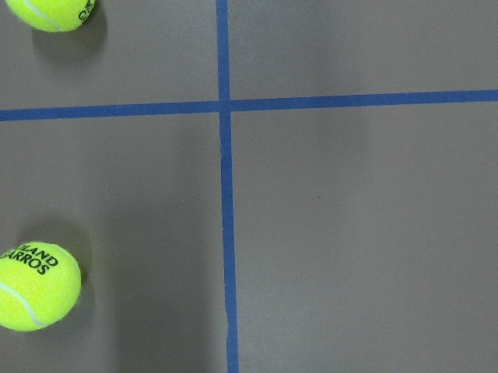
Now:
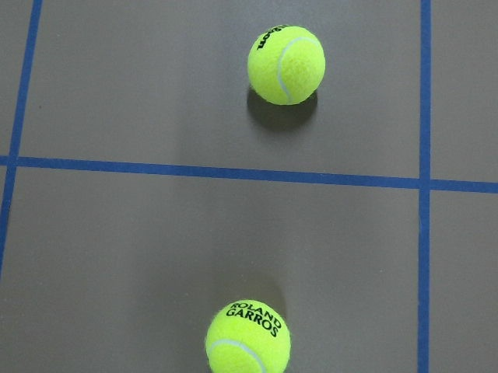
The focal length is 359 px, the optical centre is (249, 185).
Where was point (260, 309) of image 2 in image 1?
[35, 249]
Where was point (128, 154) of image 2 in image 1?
out of view
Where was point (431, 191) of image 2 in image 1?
[231, 113]
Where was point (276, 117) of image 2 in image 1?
[64, 48]
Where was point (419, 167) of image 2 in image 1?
[217, 88]
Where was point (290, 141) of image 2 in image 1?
[81, 72]
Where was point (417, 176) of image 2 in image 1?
[216, 99]
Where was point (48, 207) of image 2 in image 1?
out of view
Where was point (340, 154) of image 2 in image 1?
[134, 82]
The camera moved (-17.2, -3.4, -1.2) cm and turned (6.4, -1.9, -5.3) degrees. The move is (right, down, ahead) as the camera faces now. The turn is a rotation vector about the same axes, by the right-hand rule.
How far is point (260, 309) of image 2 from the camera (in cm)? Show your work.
Same point in image 1: (35, 249)
Lens distortion: small
With the camera's turn undone = (35, 249) rotated by (-6.4, 1.9, 5.3) degrees = (39, 270)
Shift in x = 39 − 260 = -221 px
Pixels from centre = 39 − 249 = -210 px
Depth = (focal length × move right − pixels from centre × move ahead) ÷ shift = (359 × (-17.2) − (-210) × (-1.2)) ÷ (-221) = (-6174.8 − 252) ÷ (-221) = -6426.8 ÷ (-221) = 29.1 cm
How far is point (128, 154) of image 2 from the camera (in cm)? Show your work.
Same point in image 1: out of view, so can't triangulate
Depth ≈ 35.5 cm
